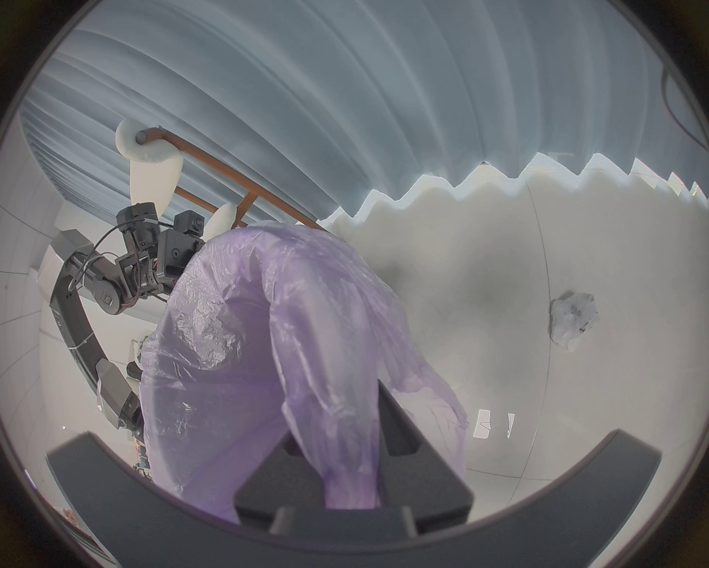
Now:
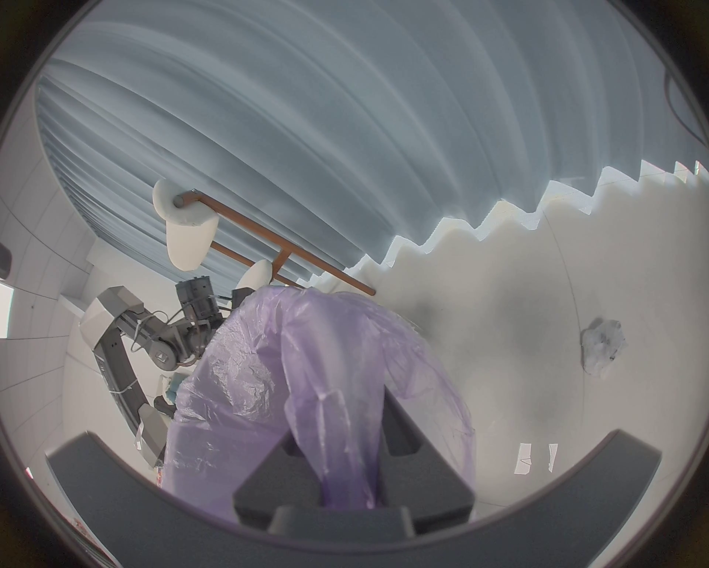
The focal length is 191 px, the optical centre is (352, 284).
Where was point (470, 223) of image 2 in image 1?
[450, 181]
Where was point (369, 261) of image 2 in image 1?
[342, 215]
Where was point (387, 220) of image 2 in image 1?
[364, 171]
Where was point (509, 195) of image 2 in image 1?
[493, 157]
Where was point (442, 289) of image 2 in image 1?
[414, 246]
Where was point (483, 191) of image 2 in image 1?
[468, 150]
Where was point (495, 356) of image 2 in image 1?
[462, 316]
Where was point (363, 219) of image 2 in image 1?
[338, 167]
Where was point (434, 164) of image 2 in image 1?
[419, 114]
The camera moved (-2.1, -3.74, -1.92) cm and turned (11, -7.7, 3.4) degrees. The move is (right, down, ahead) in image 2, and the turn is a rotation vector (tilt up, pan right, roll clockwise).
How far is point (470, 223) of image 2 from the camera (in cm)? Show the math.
In image 1: (450, 181)
Lens distortion: too large to triangulate
Depth by eye ≈ 52.5 cm
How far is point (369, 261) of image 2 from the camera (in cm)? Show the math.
In image 1: (342, 215)
Lens distortion: small
Without the rotation = (342, 215) rotated by (-11, 7.7, -3.4) degrees = (365, 254)
Shift in y = 254 - 261 = -7 px, too small to triangulate
Depth by eye ≈ 89.3 cm
